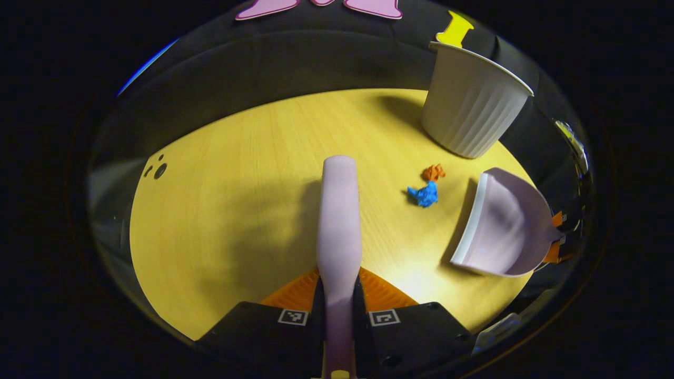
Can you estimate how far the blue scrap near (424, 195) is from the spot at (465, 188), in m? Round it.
0.12
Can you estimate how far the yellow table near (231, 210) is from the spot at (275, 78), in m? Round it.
0.33
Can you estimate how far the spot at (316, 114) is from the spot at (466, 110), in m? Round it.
0.30
